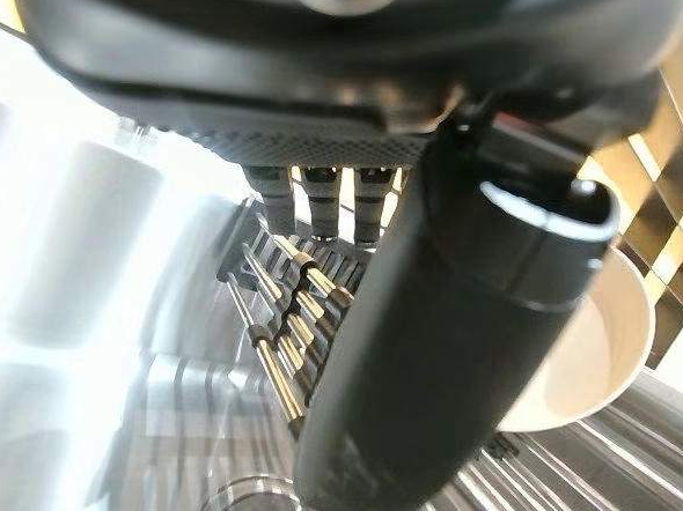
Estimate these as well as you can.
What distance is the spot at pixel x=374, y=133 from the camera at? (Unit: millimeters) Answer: approx. 65 millimeters
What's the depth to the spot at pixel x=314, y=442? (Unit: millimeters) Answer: approx. 85 millimeters
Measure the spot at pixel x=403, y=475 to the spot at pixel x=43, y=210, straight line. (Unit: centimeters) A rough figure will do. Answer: approx. 34 centimeters
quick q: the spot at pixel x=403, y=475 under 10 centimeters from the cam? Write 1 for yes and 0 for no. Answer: 1
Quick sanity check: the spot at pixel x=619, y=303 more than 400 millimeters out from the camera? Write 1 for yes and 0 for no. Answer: 0
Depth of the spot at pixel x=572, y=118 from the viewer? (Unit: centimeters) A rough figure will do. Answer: approx. 5 centimeters
